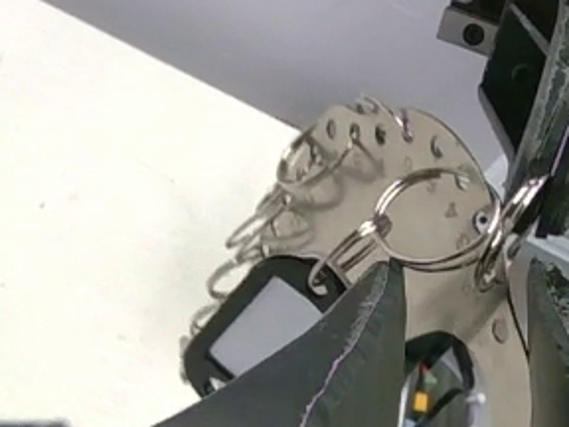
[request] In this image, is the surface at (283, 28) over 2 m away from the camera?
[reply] no
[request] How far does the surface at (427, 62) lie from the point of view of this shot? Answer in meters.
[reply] 0.829 m
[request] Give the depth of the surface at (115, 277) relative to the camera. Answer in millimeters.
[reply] 655 mm
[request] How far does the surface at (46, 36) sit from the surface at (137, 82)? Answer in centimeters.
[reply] 8.2 cm
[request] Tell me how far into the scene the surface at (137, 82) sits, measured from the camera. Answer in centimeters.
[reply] 80.1 cm
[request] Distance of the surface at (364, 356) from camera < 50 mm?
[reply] no
